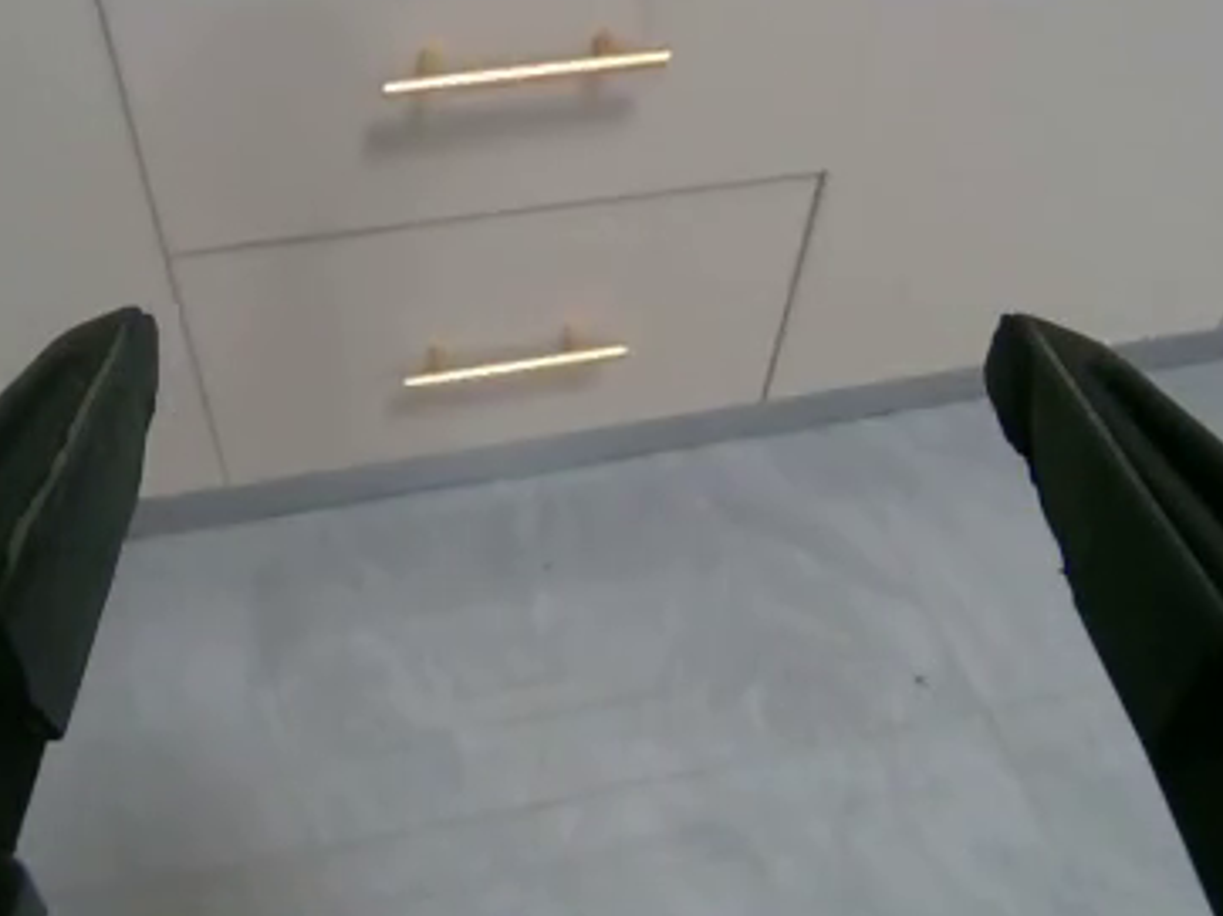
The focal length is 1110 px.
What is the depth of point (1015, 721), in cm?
77.4
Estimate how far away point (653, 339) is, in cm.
83.7
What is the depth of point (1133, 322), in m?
0.971
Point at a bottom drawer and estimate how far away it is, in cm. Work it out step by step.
Pixel: (505, 302)
Endpoints: (209, 371), (787, 286)
Apparent size = √((787 - 209)² + (371 - 286)²) = 584 px
Physical size ≈ 42.4 cm
Distance from the camera = focal length · physical size / apparent size = 1110 · 42.4 / 584 = 80.6 cm
